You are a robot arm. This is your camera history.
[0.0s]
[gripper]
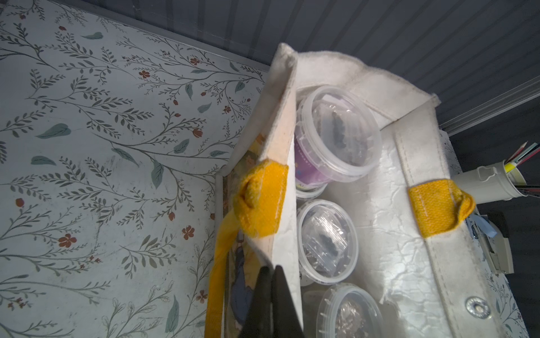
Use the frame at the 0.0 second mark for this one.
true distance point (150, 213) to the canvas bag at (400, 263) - 299 mm
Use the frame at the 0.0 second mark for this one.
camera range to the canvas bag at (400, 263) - 179 mm
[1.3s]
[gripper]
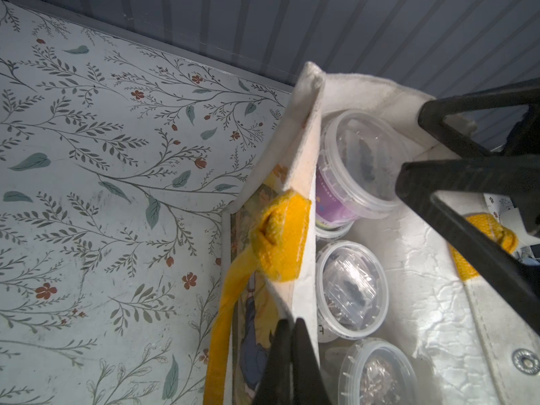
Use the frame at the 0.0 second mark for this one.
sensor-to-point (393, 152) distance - 182 mm
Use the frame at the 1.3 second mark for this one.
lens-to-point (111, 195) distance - 289 mm
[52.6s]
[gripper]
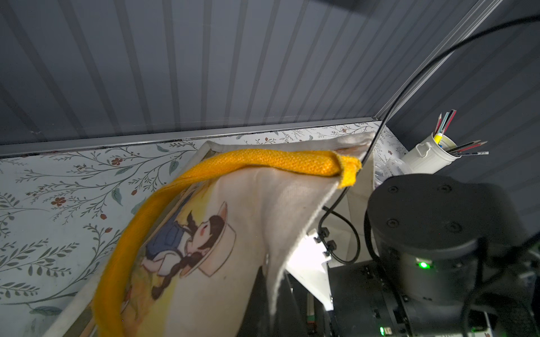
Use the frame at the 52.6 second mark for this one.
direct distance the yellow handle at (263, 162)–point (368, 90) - 638 mm
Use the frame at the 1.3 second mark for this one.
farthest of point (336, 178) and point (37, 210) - point (37, 210)
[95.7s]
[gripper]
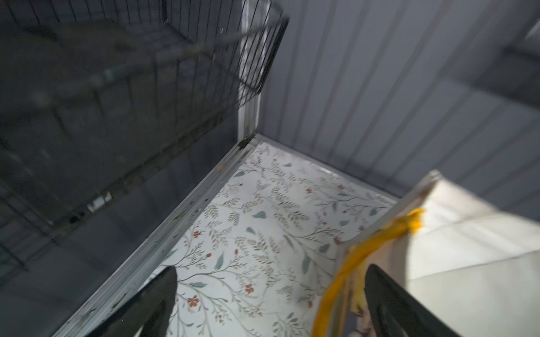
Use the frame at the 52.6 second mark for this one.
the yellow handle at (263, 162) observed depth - 120 mm
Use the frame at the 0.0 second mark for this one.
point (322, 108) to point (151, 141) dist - 271 mm
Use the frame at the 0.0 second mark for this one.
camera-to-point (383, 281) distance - 187 mm
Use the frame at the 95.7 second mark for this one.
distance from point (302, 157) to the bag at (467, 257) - 383 mm
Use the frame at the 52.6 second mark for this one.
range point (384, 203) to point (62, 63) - 438 mm
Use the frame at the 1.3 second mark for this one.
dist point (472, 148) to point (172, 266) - 305 mm
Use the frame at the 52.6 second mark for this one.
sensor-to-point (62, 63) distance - 274 mm
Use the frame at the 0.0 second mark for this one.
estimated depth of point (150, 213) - 259 mm
